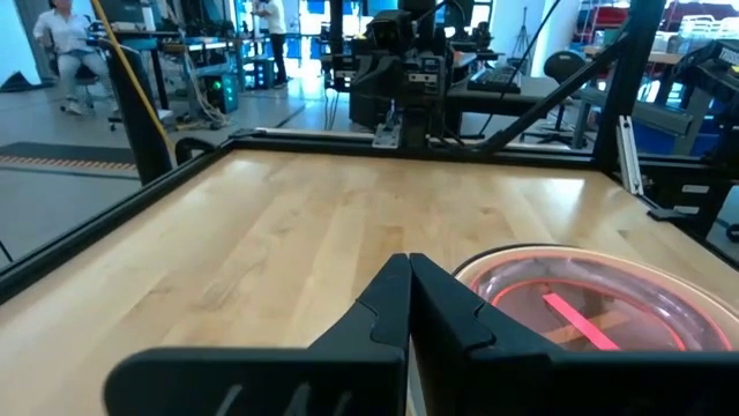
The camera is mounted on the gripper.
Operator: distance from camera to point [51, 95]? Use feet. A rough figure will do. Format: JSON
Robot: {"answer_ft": 17}
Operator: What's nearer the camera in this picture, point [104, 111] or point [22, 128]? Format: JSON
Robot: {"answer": "point [22, 128]"}
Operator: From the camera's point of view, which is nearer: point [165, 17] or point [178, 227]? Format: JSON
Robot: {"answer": "point [178, 227]"}
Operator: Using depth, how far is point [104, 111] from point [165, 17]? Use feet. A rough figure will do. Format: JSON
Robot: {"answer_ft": 5}
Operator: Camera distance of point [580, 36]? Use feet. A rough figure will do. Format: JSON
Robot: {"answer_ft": 12}
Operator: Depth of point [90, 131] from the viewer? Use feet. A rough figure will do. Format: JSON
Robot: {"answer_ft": 12}
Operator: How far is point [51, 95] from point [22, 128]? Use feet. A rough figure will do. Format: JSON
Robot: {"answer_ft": 6}
